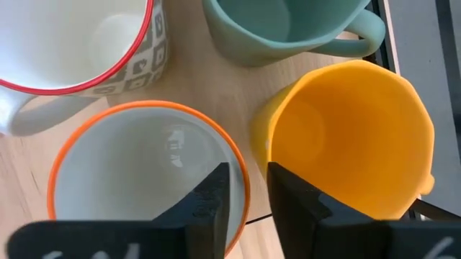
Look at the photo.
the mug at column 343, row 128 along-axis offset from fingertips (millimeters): 74
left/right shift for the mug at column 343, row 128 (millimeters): 78 to the right
